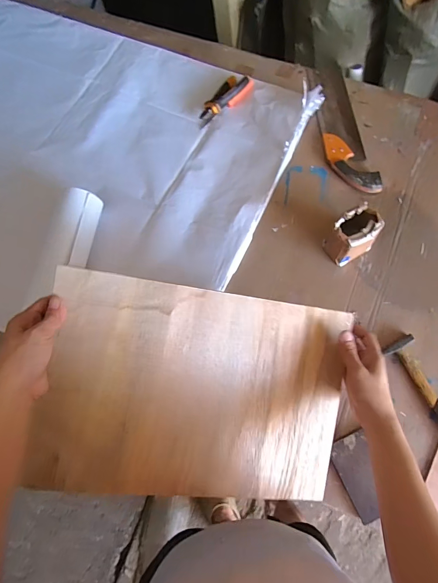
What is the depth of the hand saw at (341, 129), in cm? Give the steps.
Edge pixels: (316, 69), (363, 193)
Actual span across the line of sight ≈ 30.5 cm
Apparent span = √((363 - 316)² + (193 - 69)²) = 133 px
Focal length ≈ 350 px
Distance from the camera = focal length × actual span / apparent span = 350 × 30.5 / 133 = 80.3 cm
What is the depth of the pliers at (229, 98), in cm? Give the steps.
Edge pixels: (201, 126), (250, 78)
Actual span across the line of sight ≈ 16.0 cm
Apparent span = √((250 - 201)² + (126 - 78)²) = 69 px
Distance from the camera = focal length × actual span / apparent span = 350 × 16.0 / 69 = 81.2 cm
